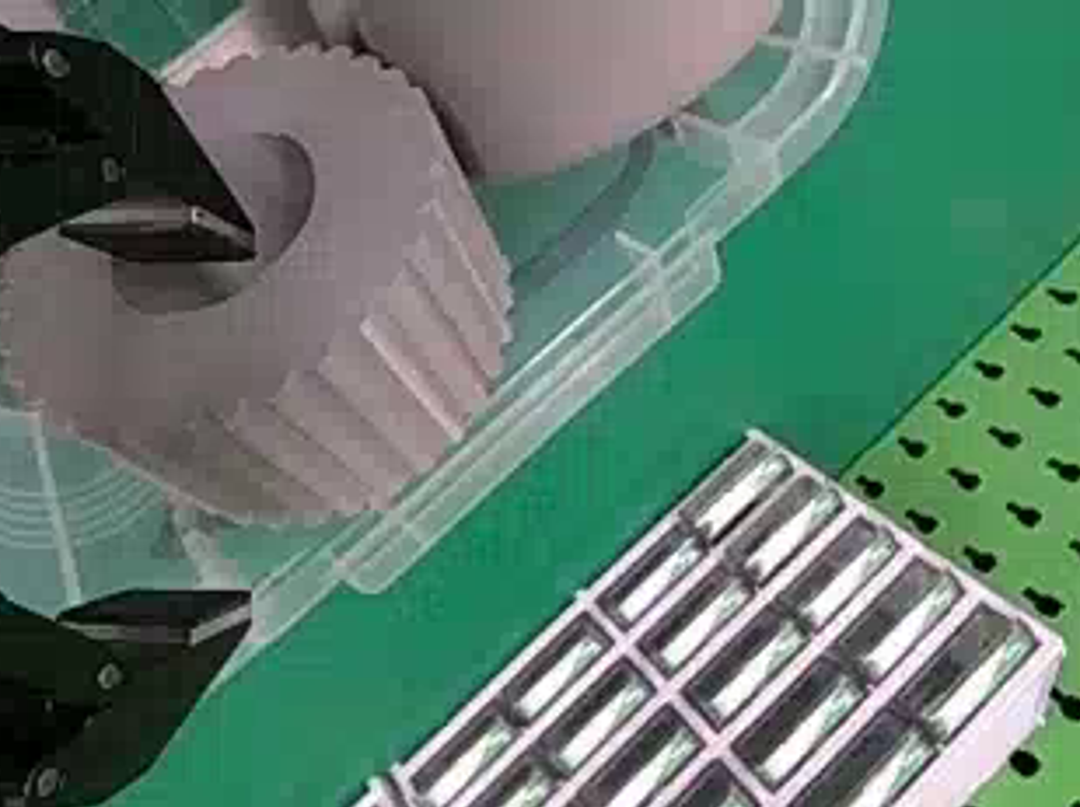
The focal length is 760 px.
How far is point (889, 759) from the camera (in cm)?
37.3
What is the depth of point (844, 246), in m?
0.485
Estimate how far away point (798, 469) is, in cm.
48.7
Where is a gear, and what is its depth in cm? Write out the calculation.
Pixel: (277, 375)
Opposite edges: (124, 455), (446, 140)
Size in pixels = sqrt((446 - 124)^2 + (455 - 140)^2) = 450 px
Real size ≈ 9.0 cm
Distance from the camera = focal length * real size / size in pixels = 760 * 9.0 / 450 = 15.2 cm
